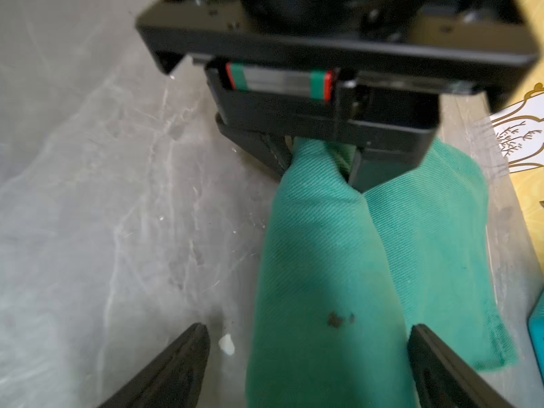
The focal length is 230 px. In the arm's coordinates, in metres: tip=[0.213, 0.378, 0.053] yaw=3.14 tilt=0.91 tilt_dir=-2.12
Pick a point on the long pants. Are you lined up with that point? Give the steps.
Long pants: at (325, 265)
Where the gripper would land if lowered straight down: (302, 335)
Offset right in the picture ~ 0.003 m
Offset up in the picture ~ 0.026 m
Picture right, in the arm's axes = (cos(yaw), sin(yaw)) = (cos(3.14), sin(3.14)) = (-1.000, 0.002)
Picture up, in the arm's axes = (-sin(yaw), cos(yaw)) = (-0.002, -1.000)
Move = offset right * picture right + offset up * picture up = 0.003 * (-1.000, 0.002) + 0.026 * (-0.002, -1.000) = (-0.003, -0.026) m
Target = tip + move = (0.213, 0.378) + (-0.003, -0.026) = (0.210, 0.352) m
Length of the move = sqrt((-0.003)**2 + (-0.026)**2) = 0.026 m
Lined up (within 0.02 m)? 0.026 >= 0.02, so no
